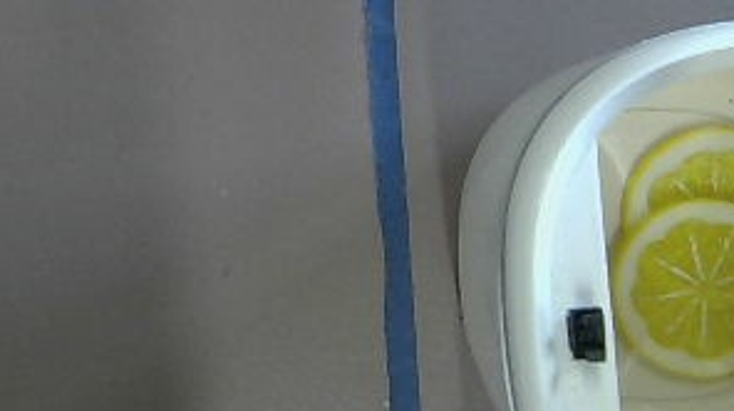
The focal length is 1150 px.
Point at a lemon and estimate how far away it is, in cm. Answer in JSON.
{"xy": [698, 271], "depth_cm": 37.6}
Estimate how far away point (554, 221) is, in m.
0.26
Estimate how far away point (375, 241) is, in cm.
39.4
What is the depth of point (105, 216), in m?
0.40
